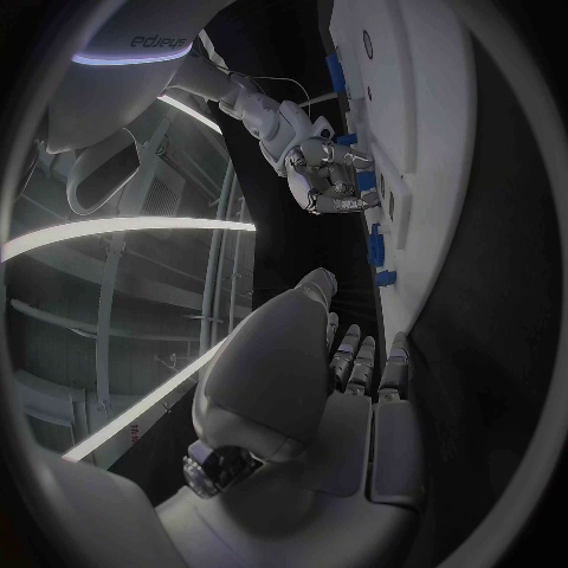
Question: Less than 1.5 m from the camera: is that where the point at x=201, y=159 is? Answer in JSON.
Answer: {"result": false}

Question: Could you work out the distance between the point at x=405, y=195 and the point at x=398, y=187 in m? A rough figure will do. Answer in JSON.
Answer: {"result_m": 0.01}

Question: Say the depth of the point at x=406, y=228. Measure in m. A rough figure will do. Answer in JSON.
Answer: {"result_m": 0.10}

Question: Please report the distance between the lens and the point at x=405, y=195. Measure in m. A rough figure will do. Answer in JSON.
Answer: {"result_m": 0.08}

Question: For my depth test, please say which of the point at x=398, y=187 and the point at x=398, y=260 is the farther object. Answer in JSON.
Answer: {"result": "point at x=398, y=260"}

